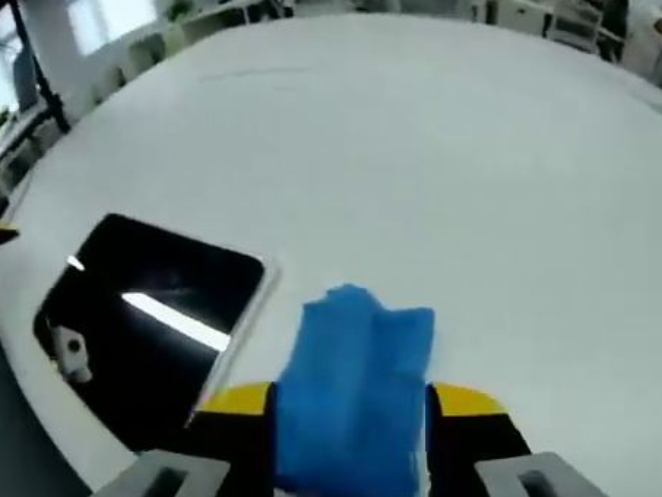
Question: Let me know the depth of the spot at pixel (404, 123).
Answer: around 30.9 centimetres

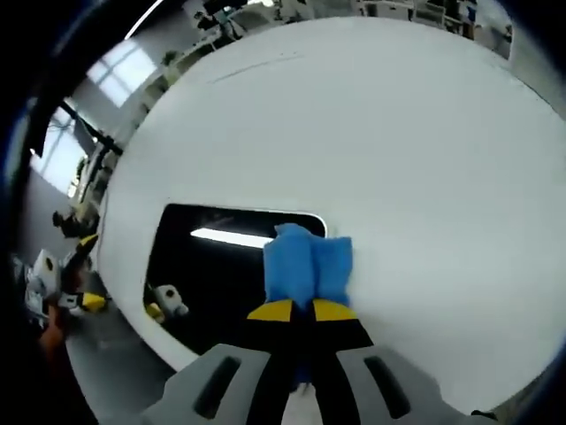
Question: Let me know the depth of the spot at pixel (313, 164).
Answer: around 17.9 centimetres

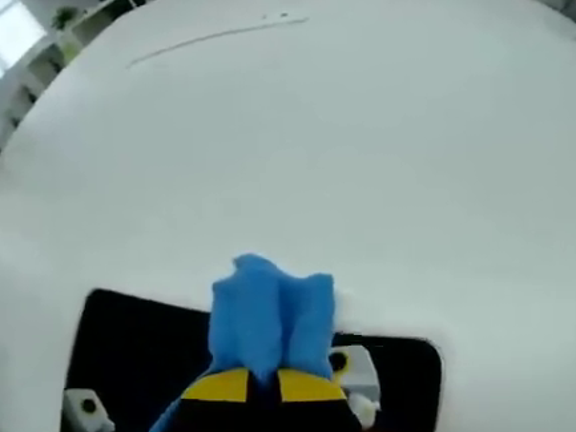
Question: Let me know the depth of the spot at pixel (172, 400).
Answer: around 11.9 centimetres

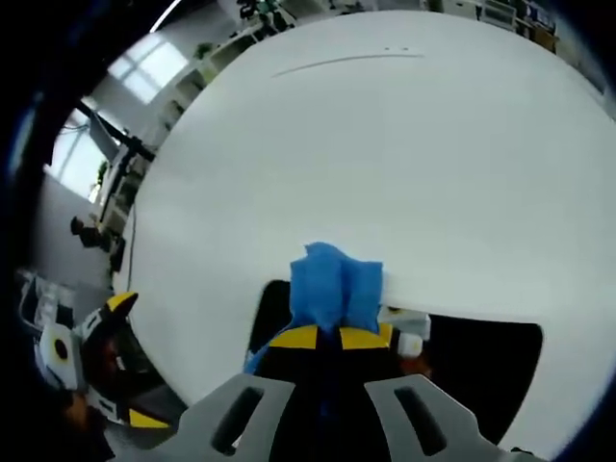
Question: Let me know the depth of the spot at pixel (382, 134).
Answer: around 17.6 centimetres

